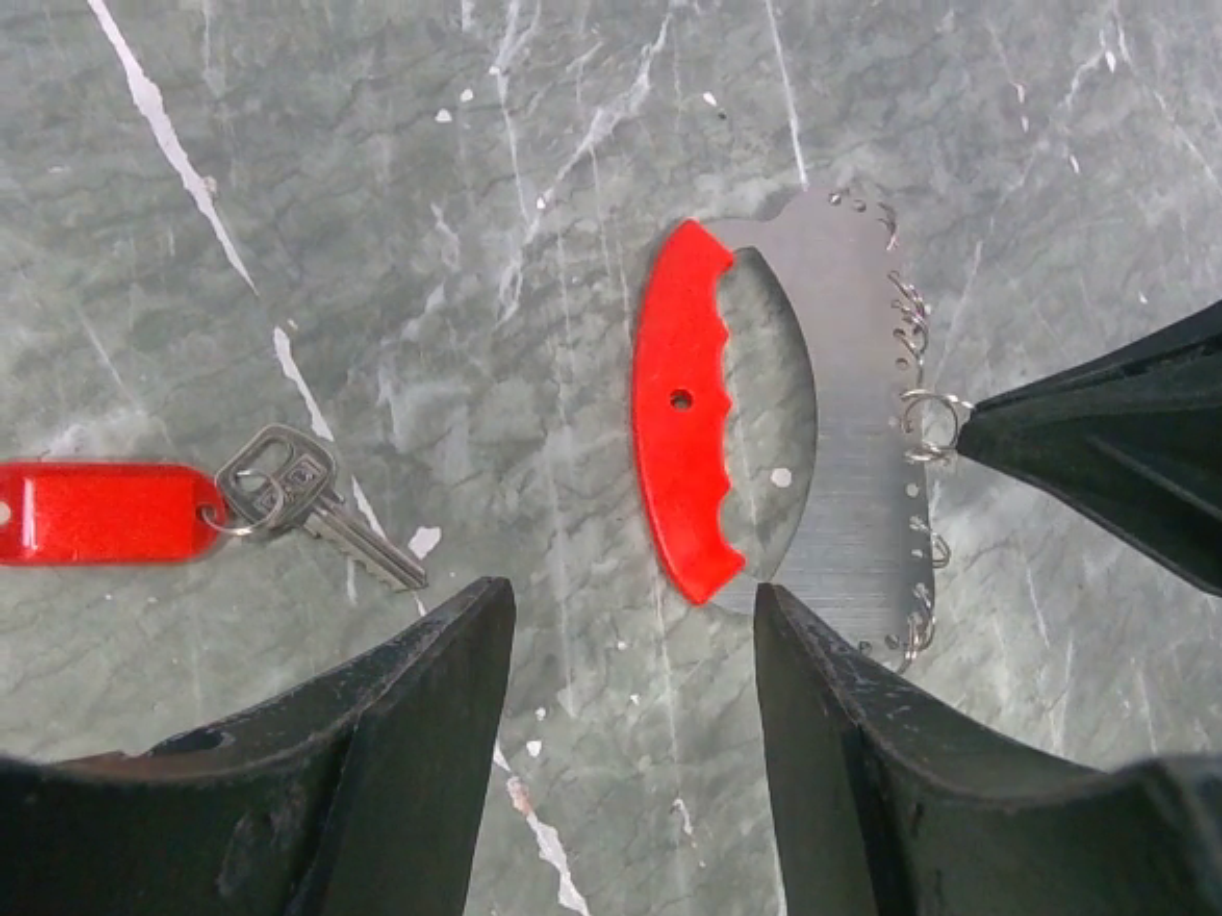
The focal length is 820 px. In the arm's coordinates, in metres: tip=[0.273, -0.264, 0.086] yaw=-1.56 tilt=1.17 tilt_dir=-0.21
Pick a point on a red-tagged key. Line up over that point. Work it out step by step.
Red-tagged key: at (67, 511)
Spot straight below the gripper: (545, 638)
Gap right in the image ≈ -0.108 m
Gap up in the image ≈ 0.022 m
Image right, in the arm's axes = (cos(yaw), sin(yaw)) = (cos(-1.56), sin(-1.56)) = (0.011, -1.000)
Image up, in the arm's axes = (-sin(yaw), cos(yaw)) = (1.000, 0.011)
Move = gap right × image right + gap up × image up = -0.108 × (0.011, -1.000) + 0.022 × (1.000, 0.011) = (0.021, 0.108) m
New position = tip + move = (0.273, -0.264) + (0.021, 0.108) = (0.294, -0.156) m
Distance to move = √(0.021² + 0.108²) = 0.110 m
Lined up to begin with (within 0.02 m)? 0.110 ≥ 0.02, so no
